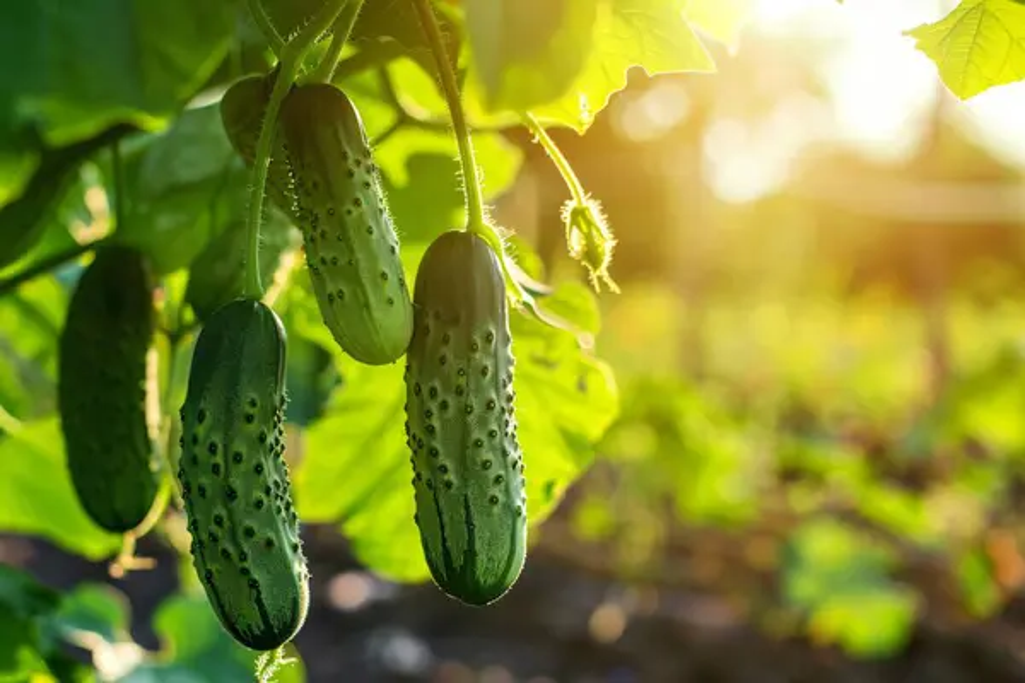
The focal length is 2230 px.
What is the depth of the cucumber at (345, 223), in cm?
67.3
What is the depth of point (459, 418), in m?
0.677
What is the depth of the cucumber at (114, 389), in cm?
79.1
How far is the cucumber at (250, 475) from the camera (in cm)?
66.5
